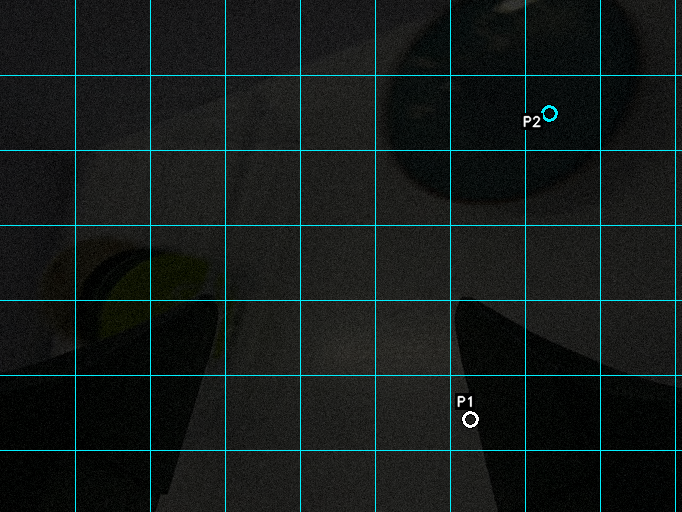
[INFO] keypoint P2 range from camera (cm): 34.6
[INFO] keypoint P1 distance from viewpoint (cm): 36.9
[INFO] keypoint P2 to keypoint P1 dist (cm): 27.3
